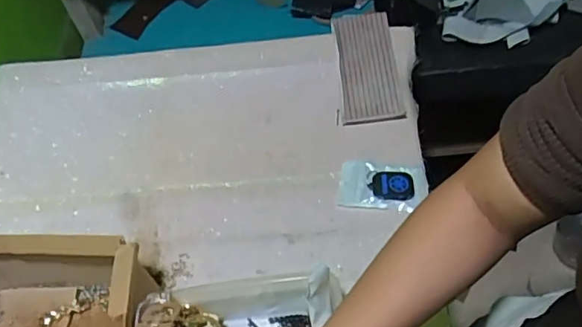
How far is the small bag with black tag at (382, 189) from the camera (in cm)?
68.6
